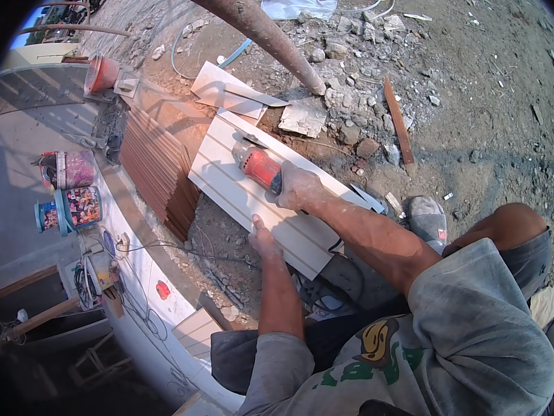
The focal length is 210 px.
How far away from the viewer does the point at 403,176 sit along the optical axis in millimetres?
497

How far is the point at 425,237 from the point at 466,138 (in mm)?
320

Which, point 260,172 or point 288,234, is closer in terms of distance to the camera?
point 260,172

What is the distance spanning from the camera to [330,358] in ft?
1.079

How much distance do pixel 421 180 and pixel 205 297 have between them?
0.963 metres

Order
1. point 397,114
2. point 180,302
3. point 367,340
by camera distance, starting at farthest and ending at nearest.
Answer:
point 180,302 > point 397,114 > point 367,340

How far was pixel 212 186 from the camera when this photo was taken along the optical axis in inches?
24.27

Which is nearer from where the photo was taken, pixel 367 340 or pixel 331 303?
pixel 367 340

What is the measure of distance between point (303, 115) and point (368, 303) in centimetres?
53.6

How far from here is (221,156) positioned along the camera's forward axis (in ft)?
1.920

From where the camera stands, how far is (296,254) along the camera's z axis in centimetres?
53.9

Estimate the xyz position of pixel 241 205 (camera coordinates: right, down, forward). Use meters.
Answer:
(-0.096, -0.008, 0.582)

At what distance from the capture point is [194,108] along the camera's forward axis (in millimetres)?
735

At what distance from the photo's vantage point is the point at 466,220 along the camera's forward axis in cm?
43.1

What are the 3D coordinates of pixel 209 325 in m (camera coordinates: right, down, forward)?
(-0.290, 0.481, 0.758)

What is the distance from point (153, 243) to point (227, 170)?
0.690 m

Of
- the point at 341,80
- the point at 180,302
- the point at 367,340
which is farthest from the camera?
the point at 180,302

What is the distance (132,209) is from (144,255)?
315 mm

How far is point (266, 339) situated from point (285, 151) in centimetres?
41.0

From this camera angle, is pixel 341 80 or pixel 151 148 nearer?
pixel 341 80

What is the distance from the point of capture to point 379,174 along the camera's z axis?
1.693 feet

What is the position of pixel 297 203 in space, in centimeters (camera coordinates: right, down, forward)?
(3.7, -0.8, 38.8)

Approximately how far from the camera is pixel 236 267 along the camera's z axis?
0.774 meters
